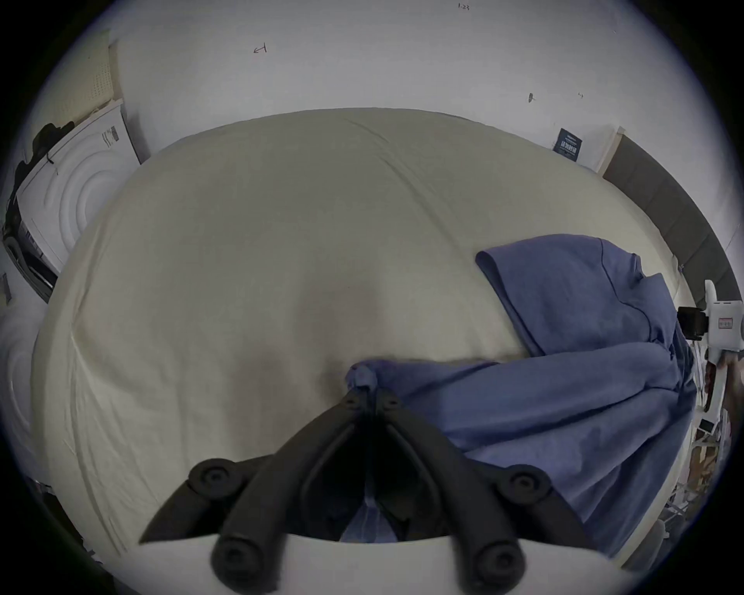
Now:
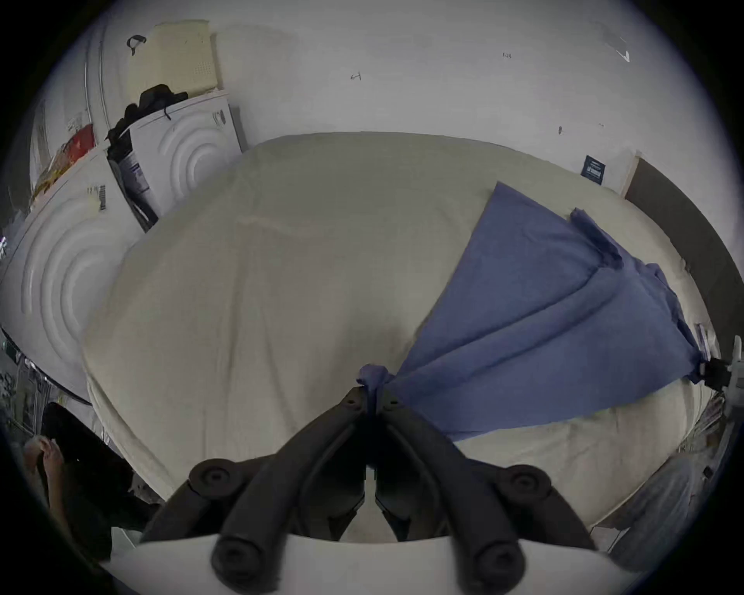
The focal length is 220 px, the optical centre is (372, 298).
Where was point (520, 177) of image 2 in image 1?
[485, 163]
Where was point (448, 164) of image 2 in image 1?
[356, 150]
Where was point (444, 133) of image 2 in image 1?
[377, 105]
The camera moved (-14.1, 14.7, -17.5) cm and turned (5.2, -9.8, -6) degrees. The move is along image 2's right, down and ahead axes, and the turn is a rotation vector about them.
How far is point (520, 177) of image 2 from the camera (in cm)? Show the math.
Match in image 1: (485, 163)
Lens distortion: too large to triangulate
Depth: about 43.1 cm
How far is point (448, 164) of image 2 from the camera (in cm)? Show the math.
Match in image 1: (356, 150)
Lens distortion: too large to triangulate
Depth: about 44.8 cm
